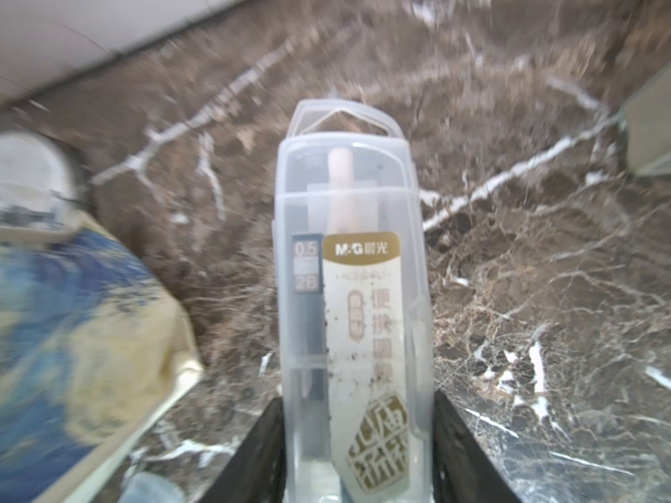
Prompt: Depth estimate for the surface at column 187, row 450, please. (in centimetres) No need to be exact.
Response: About 21 cm

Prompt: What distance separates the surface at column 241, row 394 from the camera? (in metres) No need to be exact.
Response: About 0.21 m

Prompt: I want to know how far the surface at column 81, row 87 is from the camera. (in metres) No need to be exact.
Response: About 0.28 m

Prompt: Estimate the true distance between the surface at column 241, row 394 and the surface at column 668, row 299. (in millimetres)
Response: About 264 mm

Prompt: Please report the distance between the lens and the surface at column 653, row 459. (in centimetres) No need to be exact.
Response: About 13 cm

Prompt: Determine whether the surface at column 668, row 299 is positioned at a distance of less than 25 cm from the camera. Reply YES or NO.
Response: YES

